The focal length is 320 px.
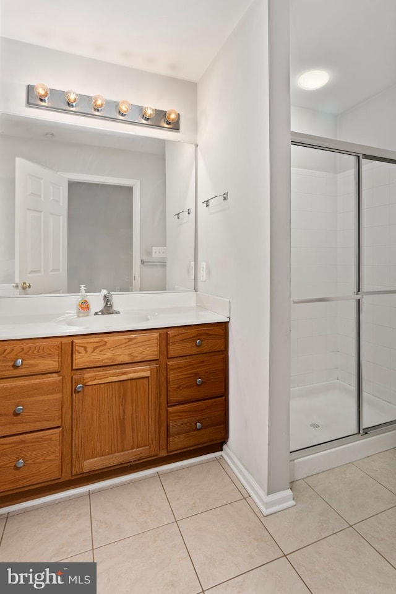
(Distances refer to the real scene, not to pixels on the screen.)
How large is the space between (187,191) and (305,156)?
863 millimetres

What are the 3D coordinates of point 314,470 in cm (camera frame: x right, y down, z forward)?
(65, 97, 178)

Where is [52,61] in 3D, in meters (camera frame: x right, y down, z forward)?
(-0.89, -1.44, 1.95)

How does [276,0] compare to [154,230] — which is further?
[154,230]

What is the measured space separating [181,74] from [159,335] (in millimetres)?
1807

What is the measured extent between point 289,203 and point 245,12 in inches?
41.5

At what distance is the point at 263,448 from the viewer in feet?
5.07

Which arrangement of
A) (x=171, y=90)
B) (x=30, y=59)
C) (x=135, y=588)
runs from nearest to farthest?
1. (x=135, y=588)
2. (x=30, y=59)
3. (x=171, y=90)

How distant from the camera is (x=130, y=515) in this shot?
4.92 feet

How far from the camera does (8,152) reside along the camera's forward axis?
1.88m

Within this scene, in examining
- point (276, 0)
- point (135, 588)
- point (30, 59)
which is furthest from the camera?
point (30, 59)

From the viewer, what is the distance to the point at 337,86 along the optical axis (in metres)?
2.34

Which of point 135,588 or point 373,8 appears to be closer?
point 135,588

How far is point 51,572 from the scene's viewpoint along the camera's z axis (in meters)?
1.23

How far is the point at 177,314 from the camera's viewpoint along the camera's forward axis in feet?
6.70

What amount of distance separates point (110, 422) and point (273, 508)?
0.90 m

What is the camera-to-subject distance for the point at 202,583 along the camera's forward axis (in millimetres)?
1177

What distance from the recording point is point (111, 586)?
3.82ft

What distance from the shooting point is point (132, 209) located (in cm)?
220

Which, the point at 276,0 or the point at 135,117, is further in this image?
the point at 135,117

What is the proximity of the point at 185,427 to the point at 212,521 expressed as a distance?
1.58 ft

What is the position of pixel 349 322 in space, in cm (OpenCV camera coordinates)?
(105, 18, 221)

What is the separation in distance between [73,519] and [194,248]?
1.74m
